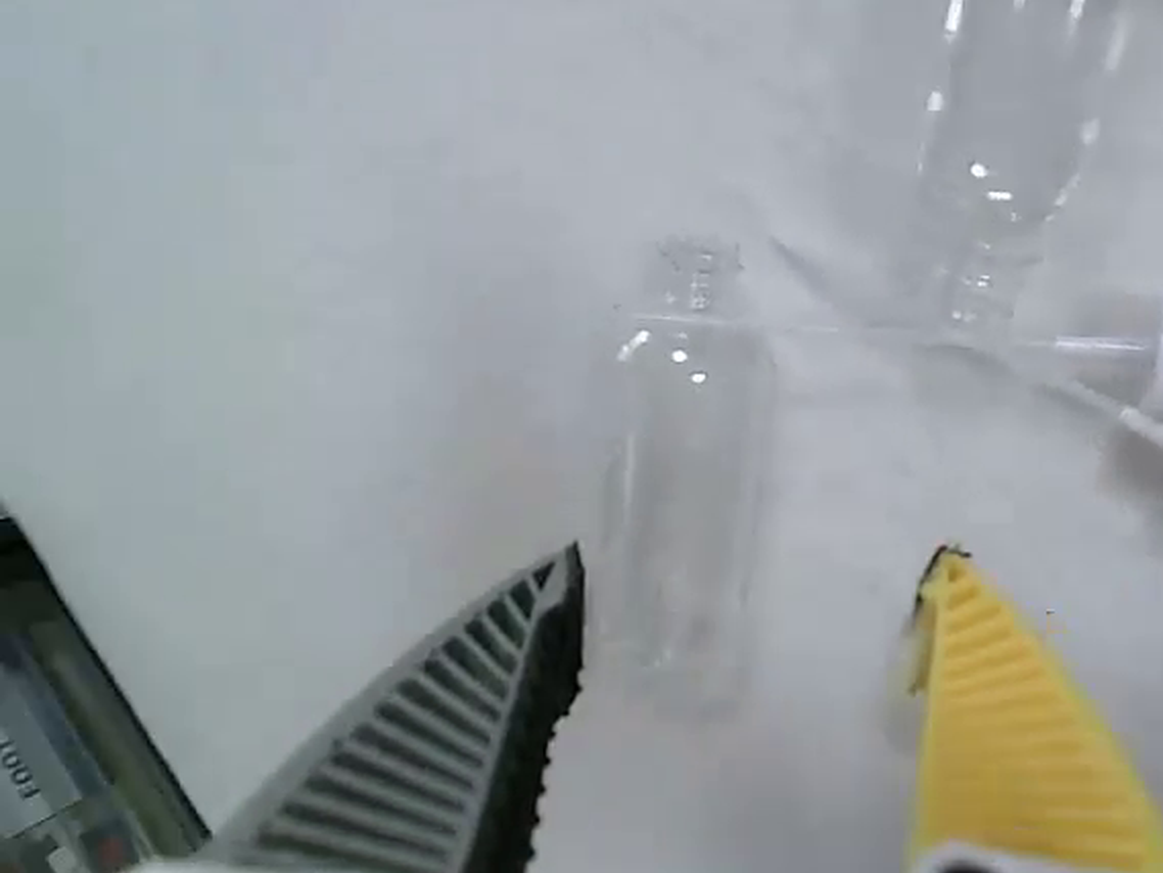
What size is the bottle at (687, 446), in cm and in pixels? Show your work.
Real size ~ 13.5 cm
Opposite edges: (666, 705), (705, 240)
Apparent size = sqrt((705 - 666)**2 + (705 - 240)**2) = 467 px
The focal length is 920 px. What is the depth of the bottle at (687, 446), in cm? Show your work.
Depth = focal length * real size / apparent size = 920 * 13.5 / 467 = 26.6 cm
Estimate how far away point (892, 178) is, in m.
0.207
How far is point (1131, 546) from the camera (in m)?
0.201
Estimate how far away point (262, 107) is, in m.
0.294
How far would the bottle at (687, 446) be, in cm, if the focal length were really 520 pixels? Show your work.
Depth = focal length * real size / apparent size = 520 * 13.5 / 467 = 15.0 cm
